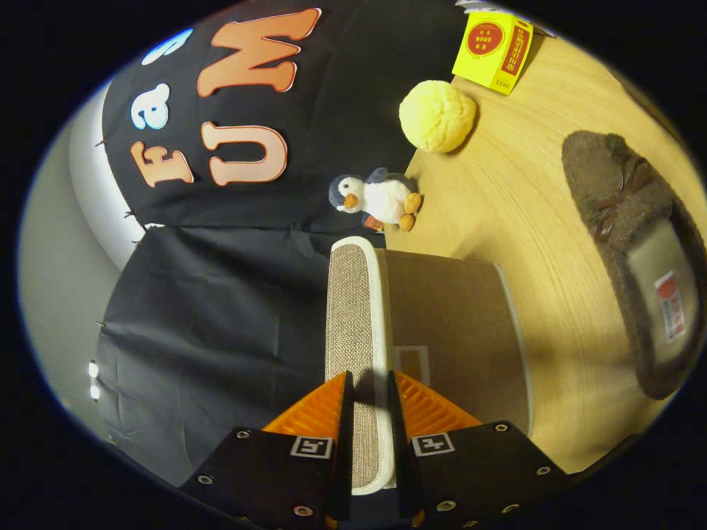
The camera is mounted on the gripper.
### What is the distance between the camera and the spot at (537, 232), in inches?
8.4 inches

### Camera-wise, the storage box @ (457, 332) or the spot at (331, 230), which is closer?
the storage box @ (457, 332)

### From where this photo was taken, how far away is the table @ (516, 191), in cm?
24.8 centimeters

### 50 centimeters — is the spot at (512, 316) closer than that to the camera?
yes

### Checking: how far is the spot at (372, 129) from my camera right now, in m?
0.610 meters

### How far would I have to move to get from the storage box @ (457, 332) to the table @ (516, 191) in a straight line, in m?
0.222 meters

